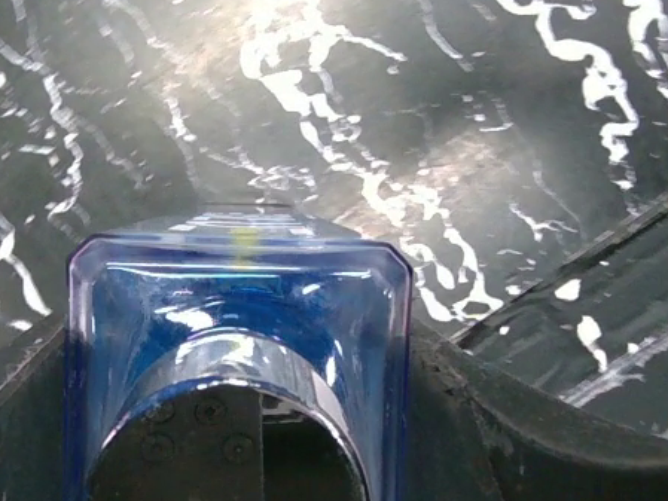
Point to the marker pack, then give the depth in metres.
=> not in this picture
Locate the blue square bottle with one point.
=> (238, 293)
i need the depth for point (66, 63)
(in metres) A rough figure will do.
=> 0.35
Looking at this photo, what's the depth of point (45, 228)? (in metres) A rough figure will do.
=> 0.36
